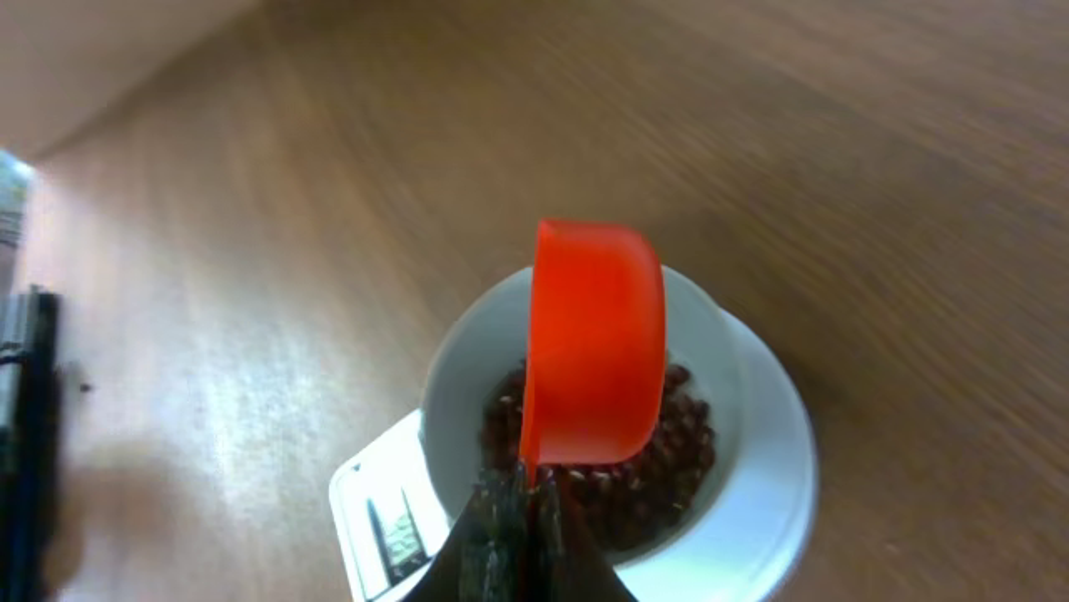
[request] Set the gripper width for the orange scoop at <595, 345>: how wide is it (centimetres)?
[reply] around 2.5cm
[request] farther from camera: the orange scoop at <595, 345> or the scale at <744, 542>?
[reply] the scale
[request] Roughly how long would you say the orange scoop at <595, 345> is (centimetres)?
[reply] around 4.8cm
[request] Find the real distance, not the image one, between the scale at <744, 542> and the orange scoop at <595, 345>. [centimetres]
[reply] around 13.9cm
